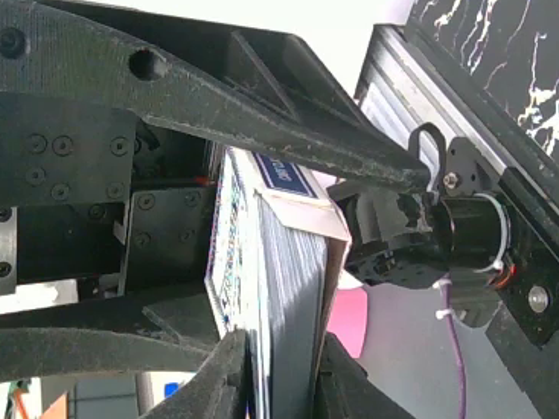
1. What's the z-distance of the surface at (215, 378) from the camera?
4.2 inches or so.
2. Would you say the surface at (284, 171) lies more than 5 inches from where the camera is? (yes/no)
Yes.
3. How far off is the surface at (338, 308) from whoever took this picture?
It's roughly 29.1 inches from the lens.
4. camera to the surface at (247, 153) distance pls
Estimated at 6.2 inches.
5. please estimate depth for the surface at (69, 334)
Maybe 7.4 inches.
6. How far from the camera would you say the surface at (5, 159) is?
Depth: 6.9 inches.
